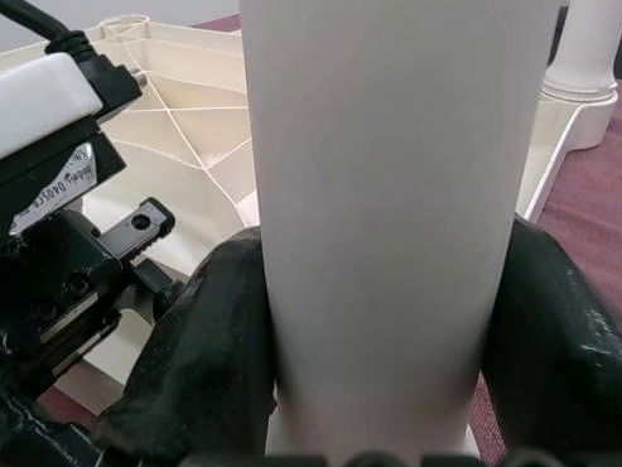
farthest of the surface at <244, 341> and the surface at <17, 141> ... the surface at <17, 141>
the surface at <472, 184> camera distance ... 6 cm
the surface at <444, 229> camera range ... 6 cm
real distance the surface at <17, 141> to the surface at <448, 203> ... 9 cm
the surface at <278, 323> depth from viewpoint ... 8 cm
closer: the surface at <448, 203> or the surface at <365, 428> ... the surface at <448, 203>
